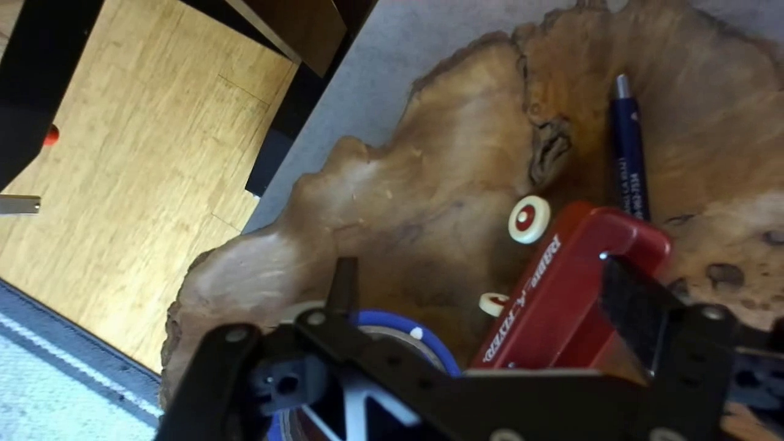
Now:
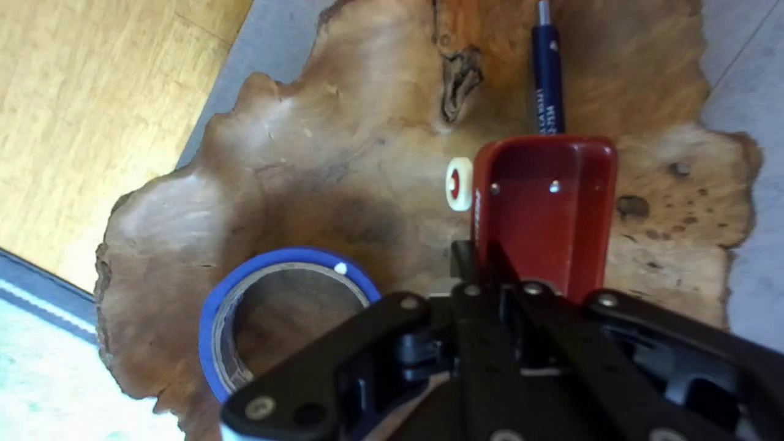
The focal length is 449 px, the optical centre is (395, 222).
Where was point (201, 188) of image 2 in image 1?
[281, 247]
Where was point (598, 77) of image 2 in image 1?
[684, 146]
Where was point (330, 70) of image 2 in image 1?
[417, 134]
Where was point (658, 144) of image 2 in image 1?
[751, 213]
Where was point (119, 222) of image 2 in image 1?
[195, 280]
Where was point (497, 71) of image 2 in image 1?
[583, 139]
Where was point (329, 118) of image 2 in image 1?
[410, 180]
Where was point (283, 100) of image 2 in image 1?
[370, 163]
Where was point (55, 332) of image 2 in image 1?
[71, 382]
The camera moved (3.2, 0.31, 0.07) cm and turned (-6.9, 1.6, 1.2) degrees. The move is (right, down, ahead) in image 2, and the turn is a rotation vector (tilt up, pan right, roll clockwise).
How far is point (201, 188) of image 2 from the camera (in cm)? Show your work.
Same point in image 1: (281, 247)
Lens distortion: small
Without the rotation = (281, 247) rotated by (6.9, -1.6, -1.2) degrees = (267, 195)
Shift in x = 267 − 201 = 66 px
Pixels from centre = 267 − 395 = -128 px
Depth = (focal length × move right − pixels from centre × move ahead) / shift = (449 × 3.2 − (-128) × 0.07) / 66 = (1436.8 − (-8.96)) / 66 = 1445.76 / 66 = 21.9 cm
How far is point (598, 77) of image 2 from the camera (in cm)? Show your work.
Same point in image 1: (684, 146)
Lens distortion: small
Without the rotation = (684, 146) rotated by (6.9, -1.6, -1.2) degrees = (672, 85)
Shift in x = 672 − 598 = 74 px
Pixels from centre = 672 − 395 = 277 px
Depth = (focal length × move right − pixels from centre × move ahead) / shift = (449 × 3.2 − 277 × 0.07) / 74 = (1436.8 − 19.39) / 74 = 1417.41 / 74 = 19.2 cm
